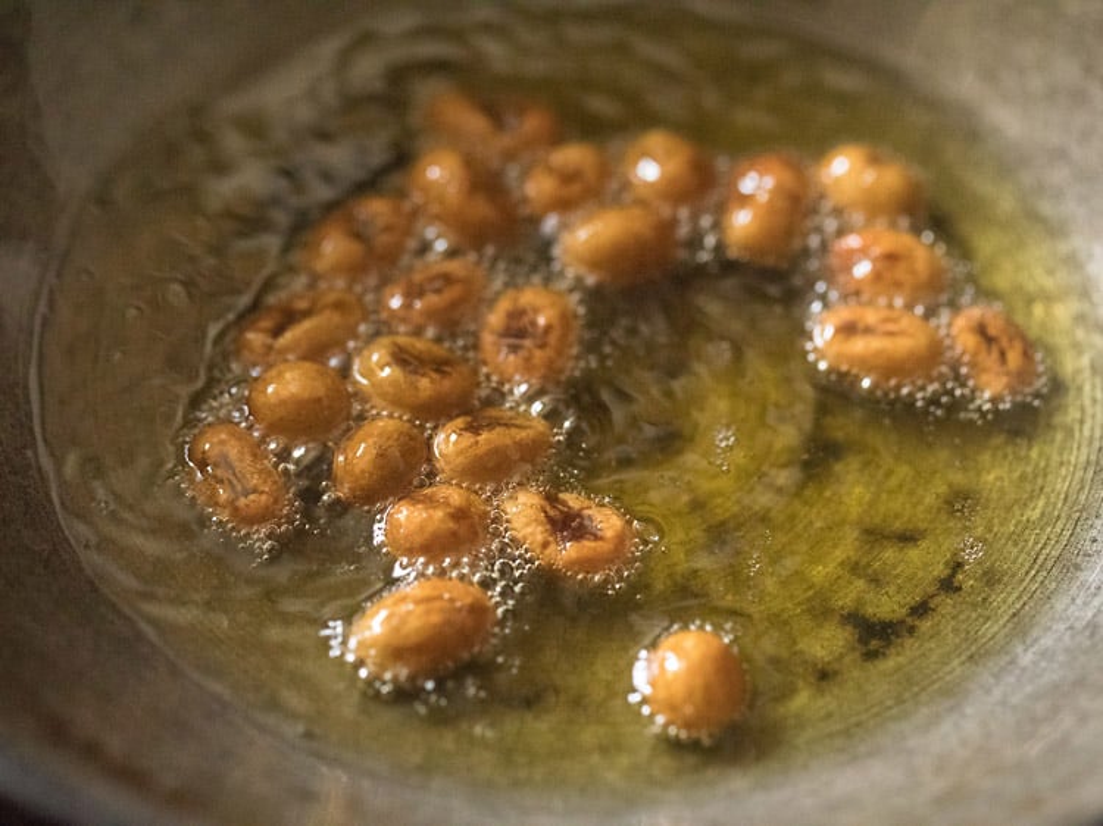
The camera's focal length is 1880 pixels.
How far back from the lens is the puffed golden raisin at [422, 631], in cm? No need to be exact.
roughly 20 cm
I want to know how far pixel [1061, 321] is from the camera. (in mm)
roughly 245 mm
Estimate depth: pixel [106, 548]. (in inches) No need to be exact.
roughly 9 in
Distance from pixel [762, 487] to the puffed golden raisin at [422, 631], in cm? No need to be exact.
roughly 5 cm
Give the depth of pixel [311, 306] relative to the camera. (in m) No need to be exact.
roughly 0.23 m
